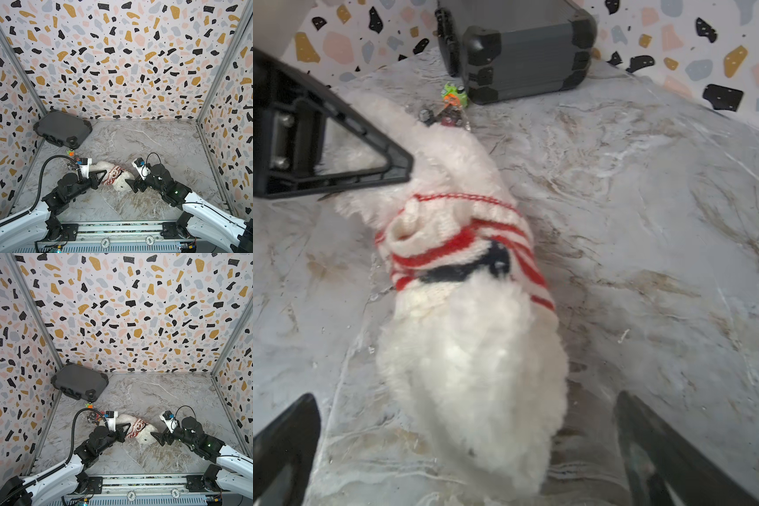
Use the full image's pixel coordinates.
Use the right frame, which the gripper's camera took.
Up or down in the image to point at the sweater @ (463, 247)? In the camera picture, the jaws need to travel toward the sweater @ (463, 247) by going up.
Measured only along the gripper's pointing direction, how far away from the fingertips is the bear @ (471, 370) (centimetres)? The fingertips would draw level with the bear @ (471, 370) after a forward move of 1.2 centimetres.
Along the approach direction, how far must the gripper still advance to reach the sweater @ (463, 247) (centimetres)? The approach depth from the fingertips to the sweater @ (463, 247) is about 5.7 centimetres.
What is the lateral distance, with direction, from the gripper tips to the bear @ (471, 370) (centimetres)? To be in line with the bear @ (471, 370), the fingertips should slide 0.3 centimetres to the right.
